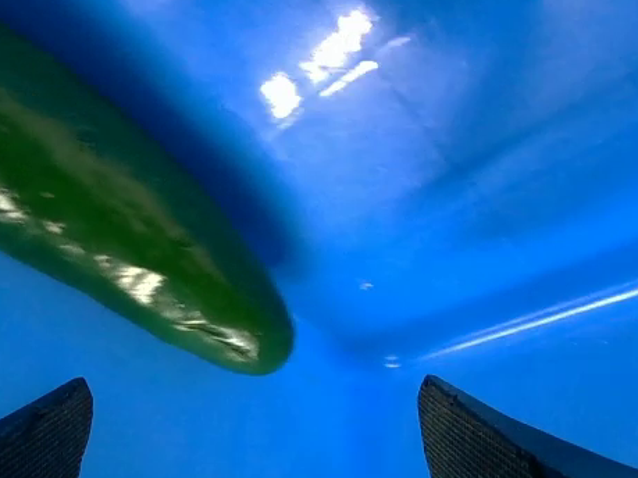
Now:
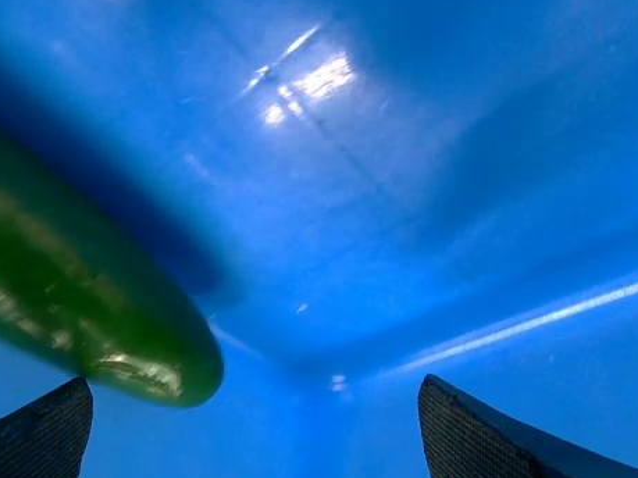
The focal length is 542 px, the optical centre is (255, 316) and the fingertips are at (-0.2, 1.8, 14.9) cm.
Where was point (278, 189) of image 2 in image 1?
[347, 154]
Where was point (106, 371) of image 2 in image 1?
[194, 335]
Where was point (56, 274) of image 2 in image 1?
[156, 242]
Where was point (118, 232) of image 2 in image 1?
[206, 204]
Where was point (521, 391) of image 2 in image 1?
[573, 374]
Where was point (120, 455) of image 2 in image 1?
[197, 415]
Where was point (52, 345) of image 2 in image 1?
[147, 311]
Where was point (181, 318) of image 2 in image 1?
[259, 288]
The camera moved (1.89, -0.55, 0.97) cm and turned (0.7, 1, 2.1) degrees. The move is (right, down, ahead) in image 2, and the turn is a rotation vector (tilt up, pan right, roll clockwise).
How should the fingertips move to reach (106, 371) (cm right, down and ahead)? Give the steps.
In image 1: (194, 335)
Lens distortion: small
With the camera's turn undone = (194, 335) rotated by (-0.7, -1, -2.1) degrees = (185, 344)
Parallax in x = 185 - 106 = 79 px
Pixels from centre = 185 - 255 = -70 px
Depth = (focal length × move right - pixels from centre × move ahead) / parallax = (542 × 1.89 - (-70) × 0.97) / 79 = (1024.38 - (-67.9)) / 79 = 1092.28 / 79 = 13.8 cm
Right of the camera = (x - centre x) × depth / focal length = (106 - 255) × 13.8 / 542 = -3.8 cm
Down from the camera = (y - centre y) × depth / focal length = (371 - 316) × 13.8 / 542 = 1.4 cm
Offset = (right, down, depth) - fingertips = (-3.8, 1.4, 13.8) - (-0.2, 1.8, 14.9) = (-3.6, -0.4, -1.1) cm
Between the fingers? maybe
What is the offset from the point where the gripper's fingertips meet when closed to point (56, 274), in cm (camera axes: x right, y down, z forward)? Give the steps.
In image 1: (156, 242)
Lens distortion: small
With the camera's turn undone = (156, 242) rotated by (-0.7, -1, -2.1) degrees = (144, 252)
Parallax in x = 144 - 56 = 88 px
Pixels from centre = 144 - 255 = -111 px
Depth = (focal length × move right - pixels from centre × move ahead) / parallax = (542 × 1.89 - (-111) × 0.97) / 88 = (1024.38 - (-107.67)) / 88 = 1132.05 / 88 = 12.9 cm
Right of the camera = (x - centre x) × depth / focal length = (56 - 255) × 12.9 / 542 = -4.7 cm
Down from the camera = (y - centre y) × depth / focal length = (274 - 316) × 12.9 / 542 = -1.0 cm
Offset = (right, down, depth) - fingertips = (-4.7, -1.0, 12.9) - (-0.2, 1.8, 14.9) = (-4.5, -2.8, -2.0) cm
Between the fingers? no
